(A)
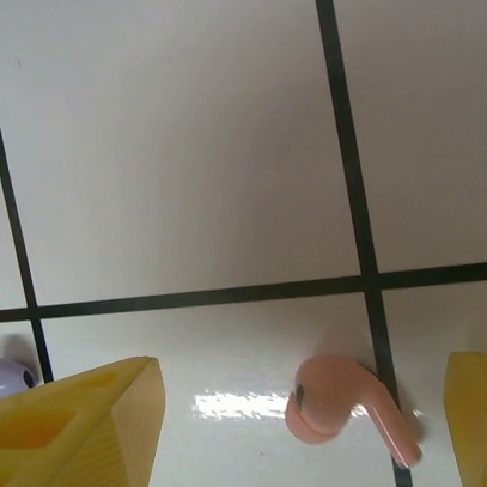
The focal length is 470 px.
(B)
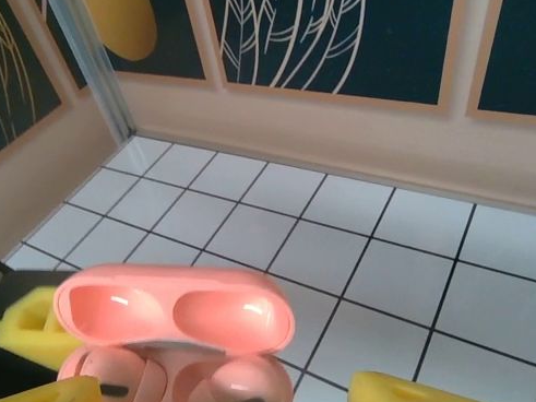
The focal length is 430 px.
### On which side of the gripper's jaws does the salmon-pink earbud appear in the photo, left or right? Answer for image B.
left

